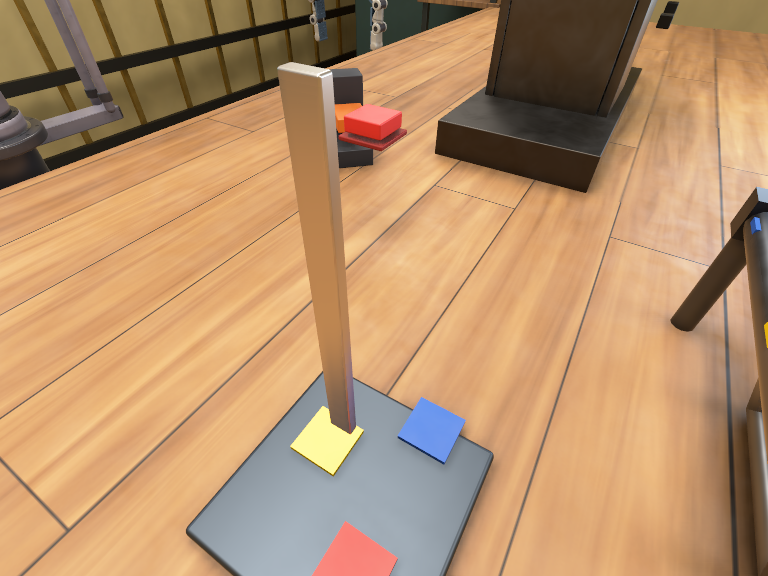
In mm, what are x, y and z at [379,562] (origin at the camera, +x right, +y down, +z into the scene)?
(-3, 171, 248)

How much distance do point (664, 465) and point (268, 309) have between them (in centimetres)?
37.8

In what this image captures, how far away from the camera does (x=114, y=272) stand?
0.47 meters

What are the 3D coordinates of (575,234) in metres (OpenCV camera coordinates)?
(0.257, -0.072, 0.535)

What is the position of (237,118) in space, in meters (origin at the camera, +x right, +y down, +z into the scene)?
(-0.303, -0.350, 0.824)

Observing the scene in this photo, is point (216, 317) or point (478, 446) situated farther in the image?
point (216, 317)

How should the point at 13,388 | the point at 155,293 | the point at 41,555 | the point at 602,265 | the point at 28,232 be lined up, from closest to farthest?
the point at 41,555, the point at 13,388, the point at 155,293, the point at 602,265, the point at 28,232

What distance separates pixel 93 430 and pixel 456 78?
1.08 metres

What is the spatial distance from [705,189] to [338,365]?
0.72 meters

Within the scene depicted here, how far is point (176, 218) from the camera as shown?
0.55 m

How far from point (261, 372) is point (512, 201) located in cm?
43.4

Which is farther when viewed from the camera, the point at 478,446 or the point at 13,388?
the point at 13,388

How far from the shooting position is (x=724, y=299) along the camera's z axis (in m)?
0.45

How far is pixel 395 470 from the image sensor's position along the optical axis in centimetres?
29.3

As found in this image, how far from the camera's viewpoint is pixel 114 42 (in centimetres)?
217.9

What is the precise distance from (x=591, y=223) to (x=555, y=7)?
0.37 meters

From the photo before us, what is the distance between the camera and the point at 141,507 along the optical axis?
282mm

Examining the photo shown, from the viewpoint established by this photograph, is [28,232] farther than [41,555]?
Yes

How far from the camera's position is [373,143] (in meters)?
0.43

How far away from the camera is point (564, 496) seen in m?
0.29

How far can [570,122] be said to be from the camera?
0.67 m

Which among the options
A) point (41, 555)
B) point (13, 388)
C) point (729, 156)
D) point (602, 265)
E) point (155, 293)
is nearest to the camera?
point (41, 555)
